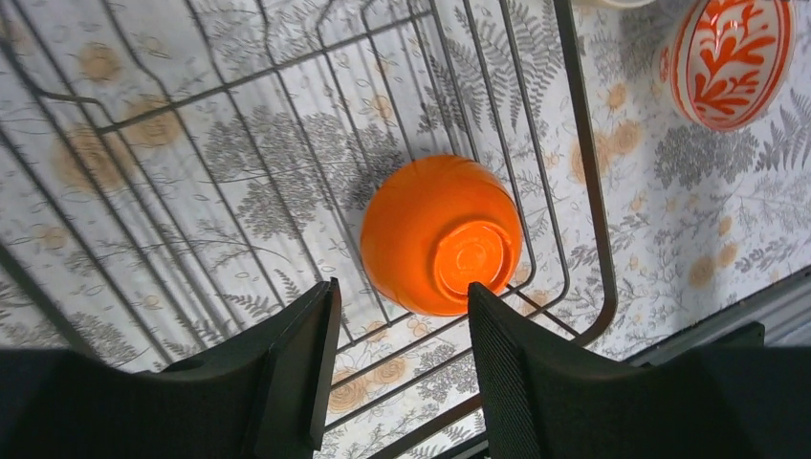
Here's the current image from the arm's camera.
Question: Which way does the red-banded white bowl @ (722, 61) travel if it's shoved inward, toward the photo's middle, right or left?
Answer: left

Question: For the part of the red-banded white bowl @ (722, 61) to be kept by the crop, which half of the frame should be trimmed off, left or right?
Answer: left

